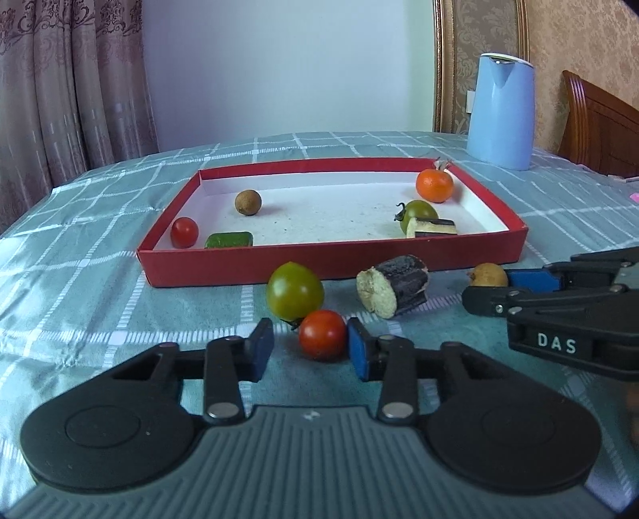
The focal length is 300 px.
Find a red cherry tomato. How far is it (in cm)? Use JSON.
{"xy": [322, 334], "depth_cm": 14.6}
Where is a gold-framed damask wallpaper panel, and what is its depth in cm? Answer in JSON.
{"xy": [475, 36], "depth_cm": 75.2}
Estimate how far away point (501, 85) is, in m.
0.411
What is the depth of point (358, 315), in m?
0.183
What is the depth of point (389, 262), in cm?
17.6
